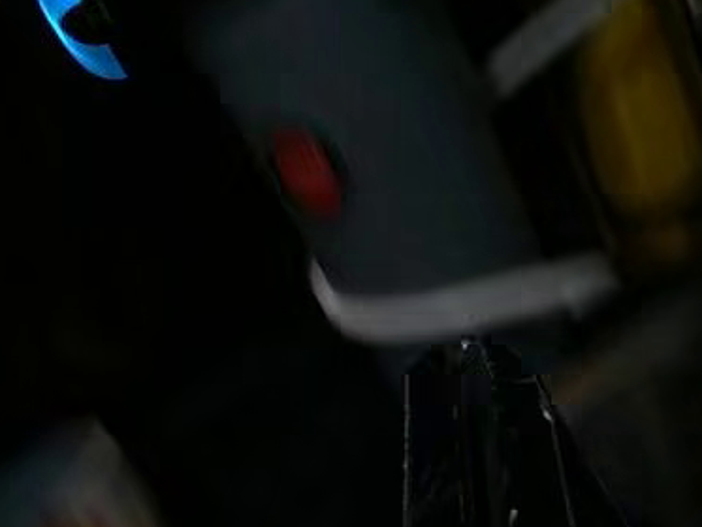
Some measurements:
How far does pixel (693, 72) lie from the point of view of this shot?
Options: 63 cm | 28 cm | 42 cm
42 cm
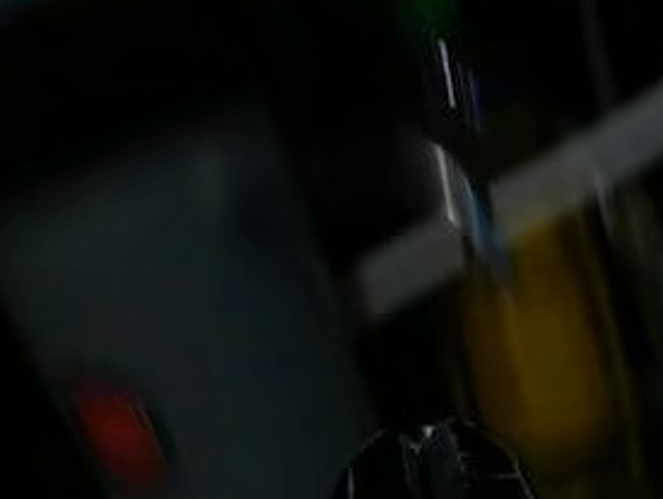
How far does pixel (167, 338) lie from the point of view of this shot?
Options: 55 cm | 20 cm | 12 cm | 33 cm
33 cm
